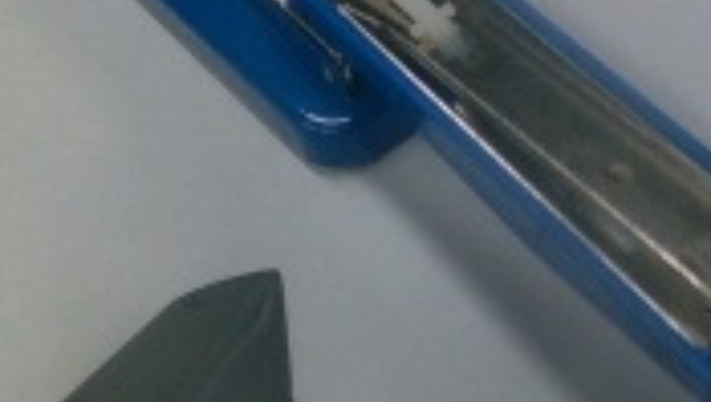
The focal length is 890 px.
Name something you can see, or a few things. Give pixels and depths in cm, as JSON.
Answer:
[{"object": "stapler", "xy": [493, 99], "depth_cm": 13.1}]

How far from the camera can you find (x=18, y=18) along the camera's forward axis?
8.50 inches

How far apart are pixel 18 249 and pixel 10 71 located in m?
0.046

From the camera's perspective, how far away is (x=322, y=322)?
0.156 metres

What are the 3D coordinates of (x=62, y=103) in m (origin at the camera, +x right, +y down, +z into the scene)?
(-0.058, -0.019, 0.199)

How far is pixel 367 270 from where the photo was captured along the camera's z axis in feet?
0.524

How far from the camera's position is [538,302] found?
0.486 feet

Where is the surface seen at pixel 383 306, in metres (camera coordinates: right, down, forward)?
(0.005, 0.018, 0.155)

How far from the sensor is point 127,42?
20.4 centimetres

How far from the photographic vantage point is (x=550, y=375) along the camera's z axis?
5.54 inches

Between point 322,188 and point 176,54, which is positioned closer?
point 322,188

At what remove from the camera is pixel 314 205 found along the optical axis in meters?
0.170

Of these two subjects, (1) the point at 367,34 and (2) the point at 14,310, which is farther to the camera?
(2) the point at 14,310

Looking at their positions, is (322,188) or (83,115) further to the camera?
(83,115)

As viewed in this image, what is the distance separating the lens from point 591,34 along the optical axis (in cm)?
17.7

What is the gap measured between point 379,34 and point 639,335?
0.065m

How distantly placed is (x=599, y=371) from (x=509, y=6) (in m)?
0.061

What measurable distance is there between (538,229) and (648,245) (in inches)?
0.72
